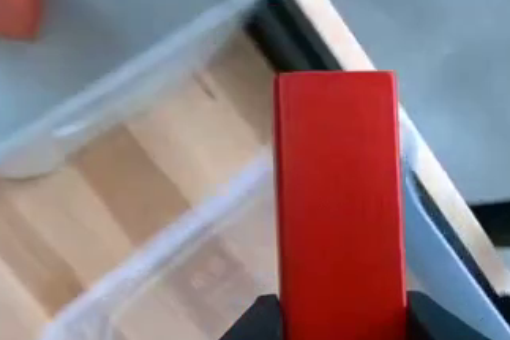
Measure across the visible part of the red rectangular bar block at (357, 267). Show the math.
Real size ≈ 2.3 cm
Endpoints: (281, 270), (404, 266)
Apparent size = sqrt((404 - 281)^2 + (270 - 266)^2) = 123 px
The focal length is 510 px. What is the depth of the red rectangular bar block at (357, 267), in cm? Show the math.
Depth = focal length * real size / apparent size = 510 * 2.3 / 123 = 9.5 cm
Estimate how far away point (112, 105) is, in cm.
18.3
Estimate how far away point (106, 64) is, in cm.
21.7
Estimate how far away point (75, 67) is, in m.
0.215
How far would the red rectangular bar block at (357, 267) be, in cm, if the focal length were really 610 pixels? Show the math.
Depth = focal length * real size / apparent size = 610 * 2.3 / 123 = 11.4 cm
